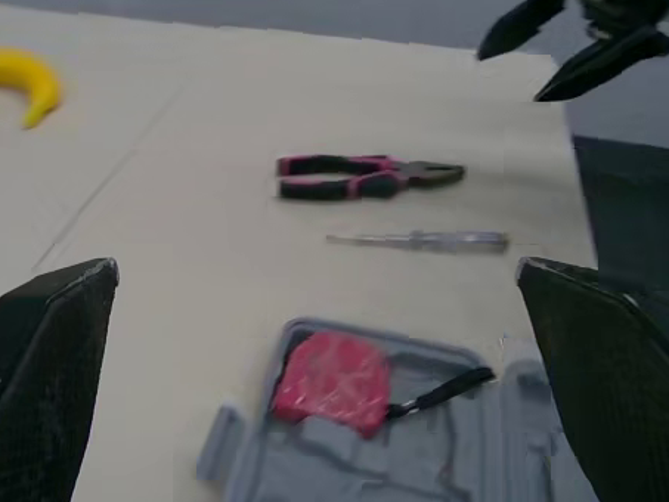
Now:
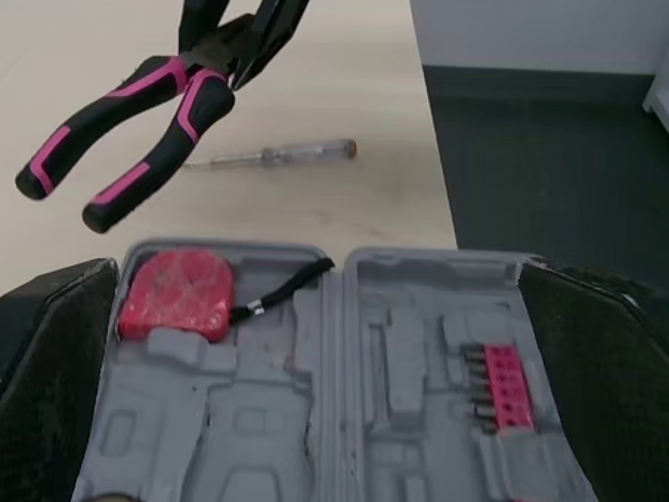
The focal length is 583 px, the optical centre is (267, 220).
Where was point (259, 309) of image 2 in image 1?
[413, 409]
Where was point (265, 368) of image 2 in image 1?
[418, 475]
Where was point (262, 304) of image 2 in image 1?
[417, 405]
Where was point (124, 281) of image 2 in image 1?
[278, 359]
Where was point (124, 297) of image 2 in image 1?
[279, 377]
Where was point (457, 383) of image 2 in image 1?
out of view
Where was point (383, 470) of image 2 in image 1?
out of view
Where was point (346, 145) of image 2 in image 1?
[499, 239]
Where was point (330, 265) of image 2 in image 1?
[489, 375]
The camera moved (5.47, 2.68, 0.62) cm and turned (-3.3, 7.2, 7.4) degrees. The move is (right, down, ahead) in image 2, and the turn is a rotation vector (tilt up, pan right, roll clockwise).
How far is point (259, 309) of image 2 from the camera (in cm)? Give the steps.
In image 1: (413, 409)
Lens distortion: small
With the camera's turn undone = (413, 409) rotated by (3.3, -7.2, -7.4) degrees = (356, 354)
Shift in x = 356 - 259 = 97 px
Pixels from centre = 356 - 267 = 89 px
Depth = (focal length * move right - pixels from centre * move ahead) / shift = (583 * 5.47 - 89 * 0.62) / 97 = (3189.01 - 55.18) / 97 = 3133.83 / 97 = 32.3 cm
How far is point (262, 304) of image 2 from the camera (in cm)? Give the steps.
In image 1: (417, 405)
Lens distortion: small
With the camera's turn undone = (417, 405) rotated by (3.3, -7.2, -7.4) degrees = (359, 349)
Shift in x = 359 - 262 = 97 px
Pixels from centre = 359 - 267 = 92 px
Depth = (focal length * move right - pixels from centre * move ahead) / shift = (583 * 5.47 - 92 * 0.62) / 97 = (3189.01 - 57.04) / 97 = 3131.97 / 97 = 32.3 cm
